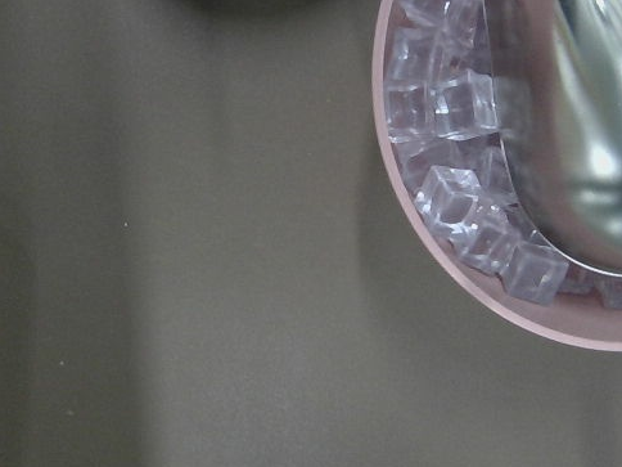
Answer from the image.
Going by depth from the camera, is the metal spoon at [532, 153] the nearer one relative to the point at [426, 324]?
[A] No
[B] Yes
[B]
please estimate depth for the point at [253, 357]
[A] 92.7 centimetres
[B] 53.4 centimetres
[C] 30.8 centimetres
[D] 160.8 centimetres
[C]
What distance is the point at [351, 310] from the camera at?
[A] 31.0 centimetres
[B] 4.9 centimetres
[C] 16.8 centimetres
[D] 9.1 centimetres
[A]
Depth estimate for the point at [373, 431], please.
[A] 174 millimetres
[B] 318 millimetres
[B]
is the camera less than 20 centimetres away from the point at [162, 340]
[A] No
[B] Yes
[A]
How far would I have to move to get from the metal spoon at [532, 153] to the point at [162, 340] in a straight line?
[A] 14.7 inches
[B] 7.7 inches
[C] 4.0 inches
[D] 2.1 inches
[B]
